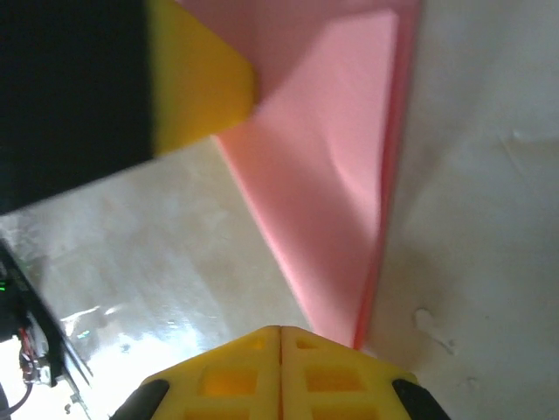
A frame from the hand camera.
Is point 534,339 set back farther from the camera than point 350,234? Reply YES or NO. NO.
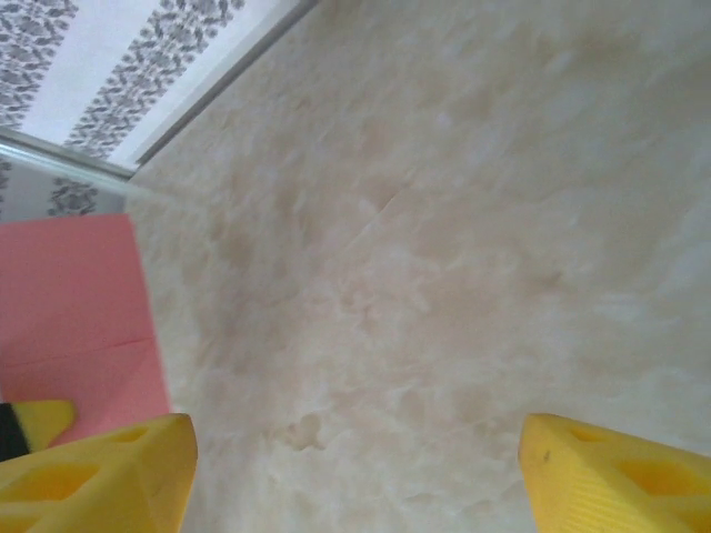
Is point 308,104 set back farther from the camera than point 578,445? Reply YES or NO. YES.
